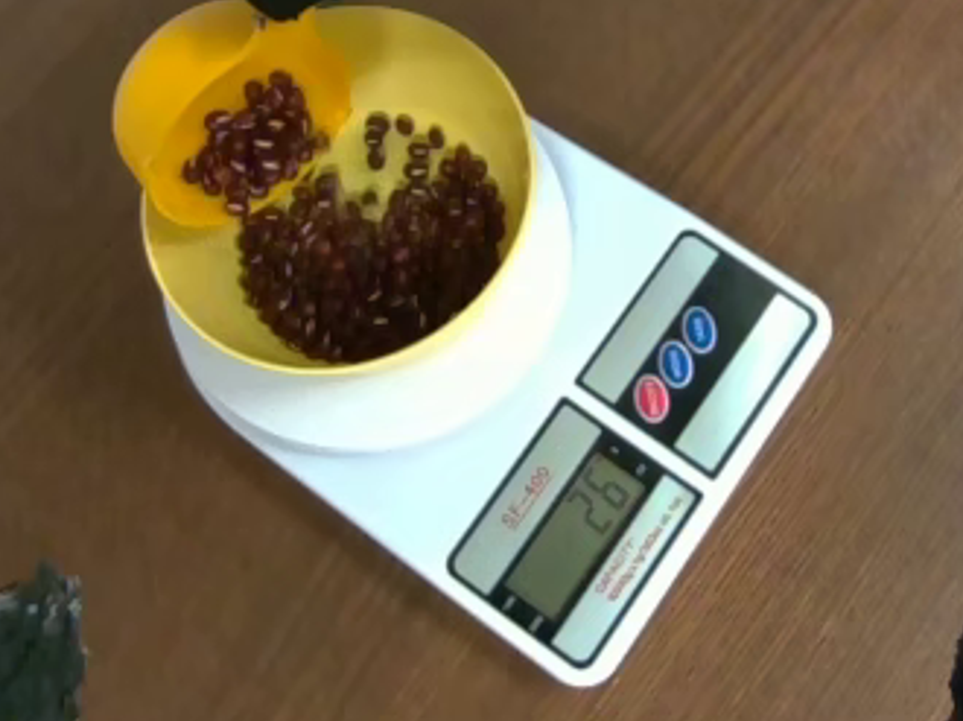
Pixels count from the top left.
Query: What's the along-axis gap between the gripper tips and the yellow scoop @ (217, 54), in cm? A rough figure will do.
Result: Estimated 17 centimeters.
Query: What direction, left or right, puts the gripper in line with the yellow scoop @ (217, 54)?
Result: Pretty sure it's left.
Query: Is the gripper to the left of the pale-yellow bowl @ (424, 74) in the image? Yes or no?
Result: no
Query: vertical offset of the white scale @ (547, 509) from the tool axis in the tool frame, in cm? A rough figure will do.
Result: Shift 12 centimeters down.
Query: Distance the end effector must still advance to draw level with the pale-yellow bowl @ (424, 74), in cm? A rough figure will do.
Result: Still 24 centimeters.
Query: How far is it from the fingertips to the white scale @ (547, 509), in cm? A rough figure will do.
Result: Around 22 centimeters, I'd say.
